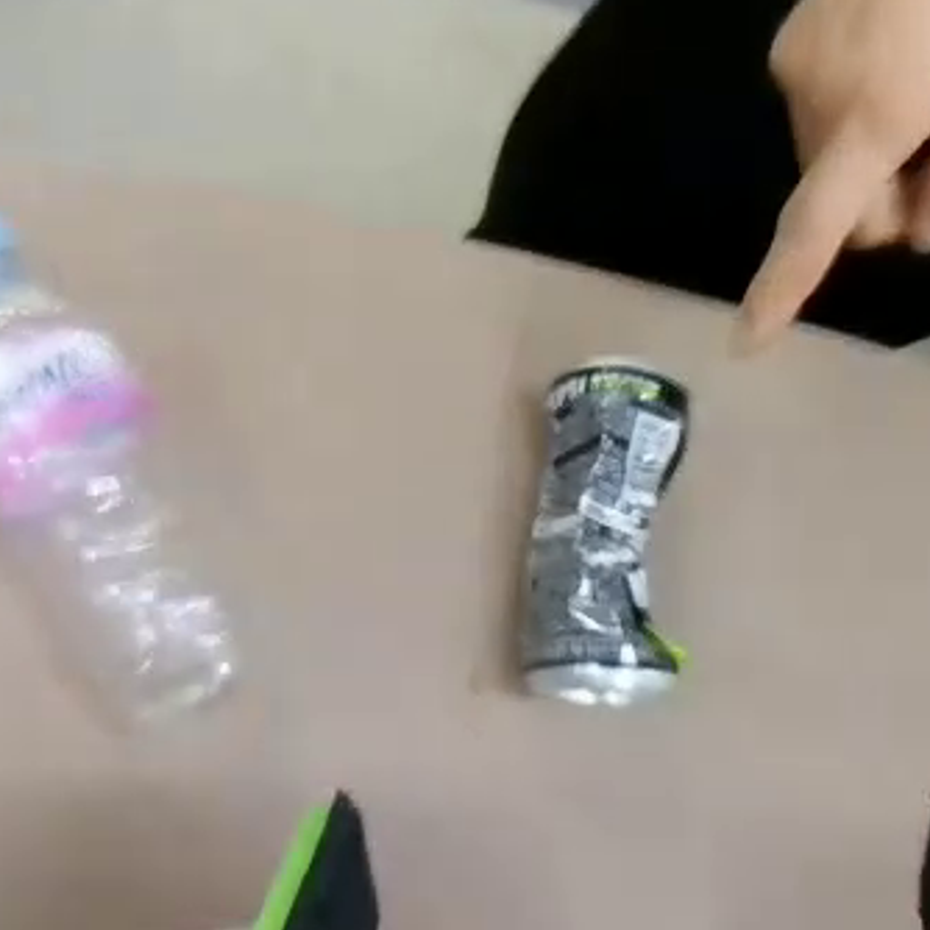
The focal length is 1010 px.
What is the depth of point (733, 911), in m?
0.357
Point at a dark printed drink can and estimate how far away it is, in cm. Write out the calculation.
Position in the image: (605, 536)
Opposite edges: (597, 702), (609, 360)
Apparent span = √((609 - 597)² + (702 - 360)²) = 342 px
Physical span ≈ 11.4 cm
Distance = focal length × physical span / apparent span = 1010 × 11.4 / 342 = 33.7 cm
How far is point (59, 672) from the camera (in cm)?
28.3
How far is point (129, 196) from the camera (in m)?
0.327
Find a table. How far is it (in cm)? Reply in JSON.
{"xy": [856, 625], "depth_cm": 41.4}
